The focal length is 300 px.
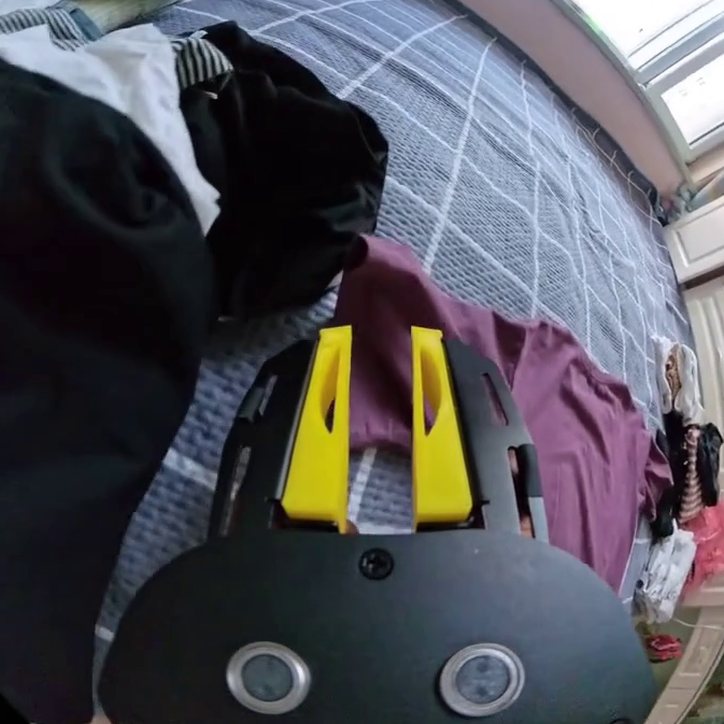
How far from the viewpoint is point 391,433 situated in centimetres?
22.9

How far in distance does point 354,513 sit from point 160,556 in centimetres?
14.1

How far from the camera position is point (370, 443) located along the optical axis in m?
0.22

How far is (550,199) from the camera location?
1.606ft

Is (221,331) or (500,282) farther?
(500,282)

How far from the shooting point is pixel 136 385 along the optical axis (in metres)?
0.11

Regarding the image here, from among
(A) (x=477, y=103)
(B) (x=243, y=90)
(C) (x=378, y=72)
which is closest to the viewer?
(B) (x=243, y=90)

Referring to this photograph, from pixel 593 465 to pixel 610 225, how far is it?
31.23 inches

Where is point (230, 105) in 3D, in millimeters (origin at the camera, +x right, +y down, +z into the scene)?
(-96, -175, 152)

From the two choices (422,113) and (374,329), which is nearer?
(374,329)

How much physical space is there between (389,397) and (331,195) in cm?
15.6

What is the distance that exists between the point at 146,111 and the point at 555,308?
1.677 ft

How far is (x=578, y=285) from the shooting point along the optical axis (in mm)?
469

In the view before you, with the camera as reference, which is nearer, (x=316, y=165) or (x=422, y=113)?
(x=316, y=165)

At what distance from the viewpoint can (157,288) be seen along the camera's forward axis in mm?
100

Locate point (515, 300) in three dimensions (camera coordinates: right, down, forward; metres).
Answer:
(0.198, -0.076, 0.353)

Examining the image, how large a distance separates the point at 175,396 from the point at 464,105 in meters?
0.65

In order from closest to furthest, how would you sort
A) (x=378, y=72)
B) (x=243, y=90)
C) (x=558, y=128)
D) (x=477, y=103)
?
(x=243, y=90) → (x=378, y=72) → (x=477, y=103) → (x=558, y=128)

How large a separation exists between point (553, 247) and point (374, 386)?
0.45 meters

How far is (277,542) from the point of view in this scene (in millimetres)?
54

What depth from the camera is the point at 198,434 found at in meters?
0.18

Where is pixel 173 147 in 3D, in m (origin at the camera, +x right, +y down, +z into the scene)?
(-0.091, -0.097, 0.104)

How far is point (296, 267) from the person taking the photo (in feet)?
0.64
